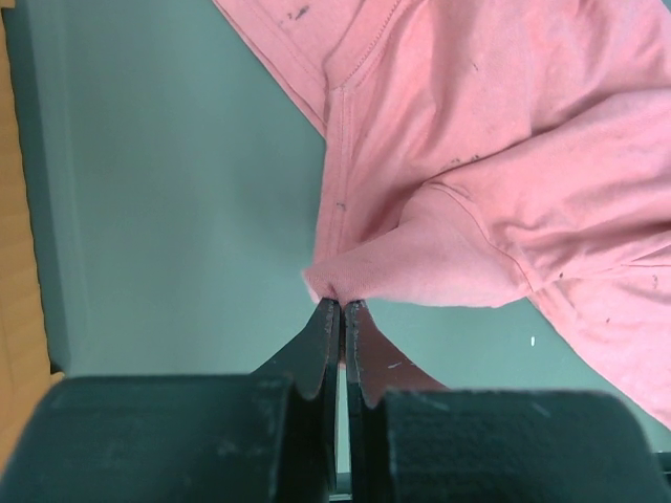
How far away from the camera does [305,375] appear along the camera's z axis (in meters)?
0.078

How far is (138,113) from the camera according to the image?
0.880ft

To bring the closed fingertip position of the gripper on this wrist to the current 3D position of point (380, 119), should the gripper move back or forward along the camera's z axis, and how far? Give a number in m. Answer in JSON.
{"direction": "forward", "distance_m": 0.122}

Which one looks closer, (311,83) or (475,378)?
(311,83)

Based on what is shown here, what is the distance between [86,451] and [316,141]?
0.893 ft

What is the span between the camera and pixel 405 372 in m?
0.081

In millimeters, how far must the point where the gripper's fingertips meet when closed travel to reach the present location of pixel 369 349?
57

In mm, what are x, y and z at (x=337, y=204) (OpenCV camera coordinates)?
(-3, -33, 282)

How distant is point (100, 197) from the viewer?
277mm

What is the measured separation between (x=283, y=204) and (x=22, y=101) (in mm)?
177

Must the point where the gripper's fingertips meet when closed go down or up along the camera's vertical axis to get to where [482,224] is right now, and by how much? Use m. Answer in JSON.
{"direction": "up", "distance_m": 0.038}

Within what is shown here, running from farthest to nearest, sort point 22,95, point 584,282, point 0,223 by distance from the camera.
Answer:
point 584,282 > point 22,95 > point 0,223

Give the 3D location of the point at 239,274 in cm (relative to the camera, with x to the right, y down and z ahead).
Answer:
(-7.4, 1.6, 30.1)

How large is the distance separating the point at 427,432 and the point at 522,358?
0.358 meters

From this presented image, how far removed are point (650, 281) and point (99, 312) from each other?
440mm

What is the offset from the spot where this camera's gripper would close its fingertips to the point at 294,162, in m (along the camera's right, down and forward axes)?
(-0.034, -0.082, 0.138)

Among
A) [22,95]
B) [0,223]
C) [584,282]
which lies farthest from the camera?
[584,282]

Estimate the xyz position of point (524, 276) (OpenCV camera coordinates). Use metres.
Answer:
(0.134, 0.017, 0.297)

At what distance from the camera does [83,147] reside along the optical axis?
0.269 m

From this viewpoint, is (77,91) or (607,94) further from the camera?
(607,94)

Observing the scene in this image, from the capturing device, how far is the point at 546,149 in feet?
0.924

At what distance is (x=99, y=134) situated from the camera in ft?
0.879

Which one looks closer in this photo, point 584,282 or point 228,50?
point 228,50

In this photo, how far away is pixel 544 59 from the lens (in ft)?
0.930

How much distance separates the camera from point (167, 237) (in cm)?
28.8

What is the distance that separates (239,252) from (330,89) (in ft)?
0.426

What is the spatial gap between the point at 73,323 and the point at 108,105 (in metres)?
0.156
